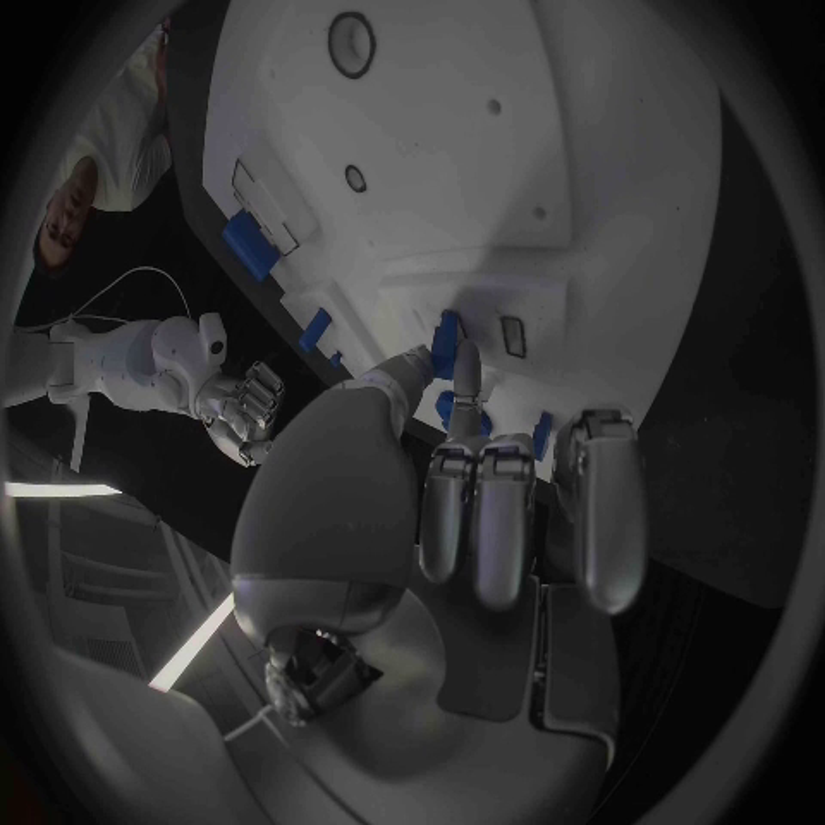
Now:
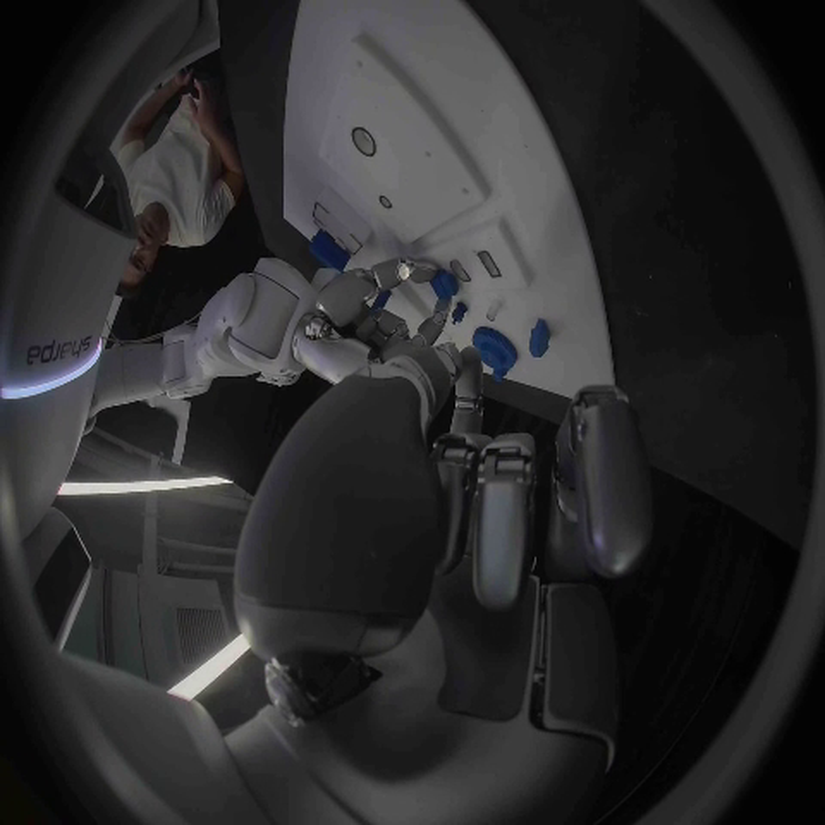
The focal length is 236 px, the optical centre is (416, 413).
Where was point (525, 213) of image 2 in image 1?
[612, 294]
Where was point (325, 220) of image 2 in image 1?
[248, 194]
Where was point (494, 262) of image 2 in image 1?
[524, 336]
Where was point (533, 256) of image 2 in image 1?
[586, 349]
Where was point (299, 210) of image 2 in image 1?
[219, 173]
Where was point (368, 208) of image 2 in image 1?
[321, 186]
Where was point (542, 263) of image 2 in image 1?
[593, 361]
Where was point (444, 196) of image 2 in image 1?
[488, 203]
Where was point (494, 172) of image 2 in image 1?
[600, 208]
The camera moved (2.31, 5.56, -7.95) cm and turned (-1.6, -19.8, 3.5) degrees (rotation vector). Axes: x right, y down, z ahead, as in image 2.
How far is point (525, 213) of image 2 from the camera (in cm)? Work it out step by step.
In image 1: (612, 294)
Lens distortion: too large to triangulate
Depth by eye ≈ 11.6 cm
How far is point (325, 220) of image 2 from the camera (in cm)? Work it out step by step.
In image 1: (248, 194)
Lens distortion: too large to triangulate
Depth by eye ≈ 22.0 cm
